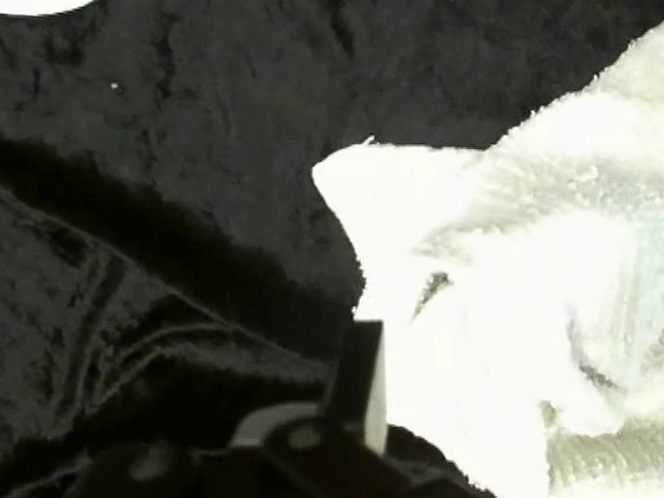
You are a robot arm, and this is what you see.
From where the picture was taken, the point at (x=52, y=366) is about 40.0 cm away.
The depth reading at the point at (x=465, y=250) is 26.0 cm.
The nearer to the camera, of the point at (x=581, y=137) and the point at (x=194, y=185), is the point at (x=581, y=137).
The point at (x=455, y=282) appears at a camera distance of 26.8 cm.
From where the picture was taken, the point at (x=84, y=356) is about 39.5 cm away.
